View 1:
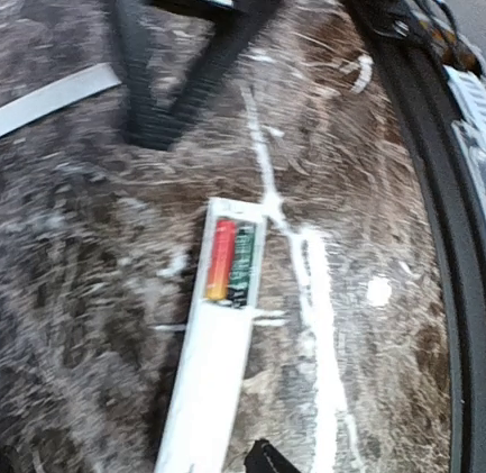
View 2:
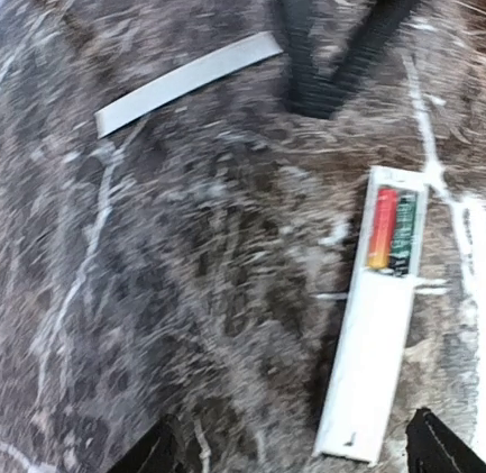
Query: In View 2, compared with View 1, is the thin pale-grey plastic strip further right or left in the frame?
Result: Right
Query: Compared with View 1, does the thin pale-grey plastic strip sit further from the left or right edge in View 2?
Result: Left
